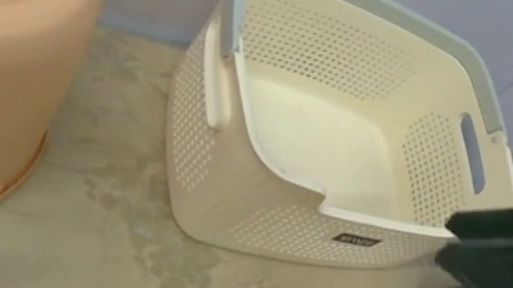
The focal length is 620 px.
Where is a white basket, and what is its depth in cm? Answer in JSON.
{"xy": [337, 144], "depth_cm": 85.2}
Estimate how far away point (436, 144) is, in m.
0.846
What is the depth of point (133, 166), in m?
0.655
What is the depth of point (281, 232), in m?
0.640
